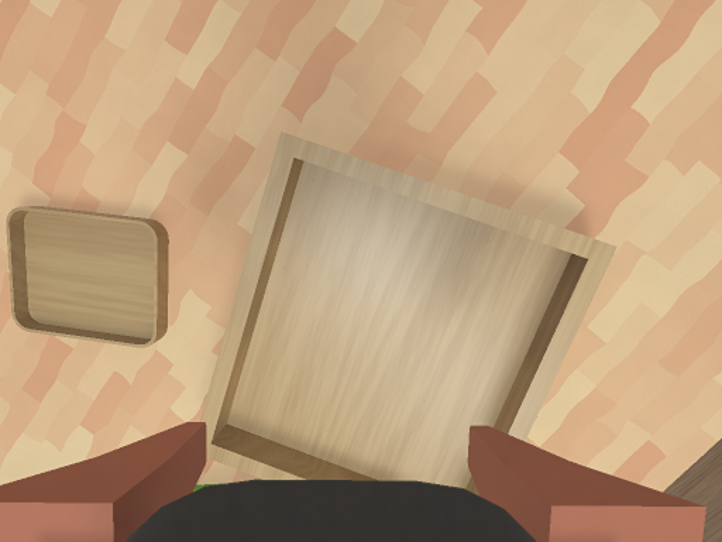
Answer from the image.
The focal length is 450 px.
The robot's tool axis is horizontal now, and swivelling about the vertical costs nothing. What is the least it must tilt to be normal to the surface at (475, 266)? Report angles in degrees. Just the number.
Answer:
90
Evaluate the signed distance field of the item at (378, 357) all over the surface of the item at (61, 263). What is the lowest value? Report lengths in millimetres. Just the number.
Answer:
35
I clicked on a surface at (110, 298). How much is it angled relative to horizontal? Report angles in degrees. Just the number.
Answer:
0
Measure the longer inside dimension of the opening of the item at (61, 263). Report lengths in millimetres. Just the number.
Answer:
70
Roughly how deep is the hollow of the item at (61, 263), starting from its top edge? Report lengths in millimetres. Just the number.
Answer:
8
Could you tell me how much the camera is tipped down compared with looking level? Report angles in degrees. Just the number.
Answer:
77
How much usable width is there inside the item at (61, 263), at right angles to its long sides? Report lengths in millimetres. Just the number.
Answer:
57
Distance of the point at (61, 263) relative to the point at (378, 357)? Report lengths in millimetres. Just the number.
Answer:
159
